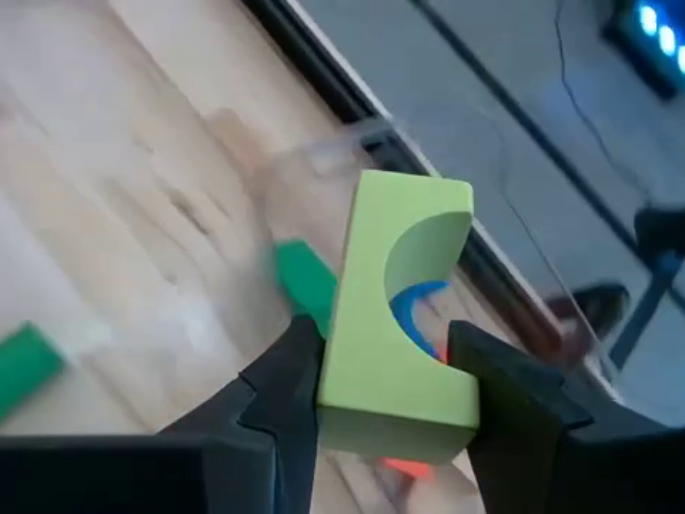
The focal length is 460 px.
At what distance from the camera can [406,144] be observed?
372 mm

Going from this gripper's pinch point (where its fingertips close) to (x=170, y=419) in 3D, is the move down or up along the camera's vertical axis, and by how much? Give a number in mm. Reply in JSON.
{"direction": "down", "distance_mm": 73}

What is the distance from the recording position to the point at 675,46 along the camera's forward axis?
86.48 inches

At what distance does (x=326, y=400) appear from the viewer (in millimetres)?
82

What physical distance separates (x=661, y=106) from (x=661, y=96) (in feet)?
0.216

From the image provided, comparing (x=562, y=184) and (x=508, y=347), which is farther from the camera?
(x=562, y=184)

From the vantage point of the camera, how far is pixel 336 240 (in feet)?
1.109

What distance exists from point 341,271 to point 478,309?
0.943ft

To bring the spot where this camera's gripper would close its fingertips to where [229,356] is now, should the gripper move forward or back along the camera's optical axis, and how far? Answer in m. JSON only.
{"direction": "forward", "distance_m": 0.176}

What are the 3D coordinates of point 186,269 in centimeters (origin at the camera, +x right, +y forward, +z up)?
(-9.9, 29.3, -0.8)

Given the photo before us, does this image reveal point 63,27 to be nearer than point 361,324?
No

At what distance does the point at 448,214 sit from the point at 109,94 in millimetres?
290

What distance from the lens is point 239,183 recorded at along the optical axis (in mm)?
326

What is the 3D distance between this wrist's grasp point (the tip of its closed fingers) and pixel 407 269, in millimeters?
19

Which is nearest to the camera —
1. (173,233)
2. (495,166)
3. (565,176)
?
(173,233)

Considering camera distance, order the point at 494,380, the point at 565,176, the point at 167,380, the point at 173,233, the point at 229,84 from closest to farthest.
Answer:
the point at 494,380 → the point at 167,380 → the point at 173,233 → the point at 229,84 → the point at 565,176

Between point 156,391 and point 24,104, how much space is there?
0.199 metres

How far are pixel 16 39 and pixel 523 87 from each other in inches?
73.33

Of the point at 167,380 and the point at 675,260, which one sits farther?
the point at 675,260

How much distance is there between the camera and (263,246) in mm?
317

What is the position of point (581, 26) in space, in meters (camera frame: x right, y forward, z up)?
(1.112, 2.137, 1.073)

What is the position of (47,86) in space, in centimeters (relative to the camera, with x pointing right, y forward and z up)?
(-19.2, 30.0, 11.1)

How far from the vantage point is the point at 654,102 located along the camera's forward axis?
2.130 m

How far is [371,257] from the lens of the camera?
100mm

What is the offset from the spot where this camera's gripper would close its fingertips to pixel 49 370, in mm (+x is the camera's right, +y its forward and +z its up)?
(-158, 121, -38)

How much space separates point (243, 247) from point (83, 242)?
96 mm

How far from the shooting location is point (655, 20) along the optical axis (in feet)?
7.123
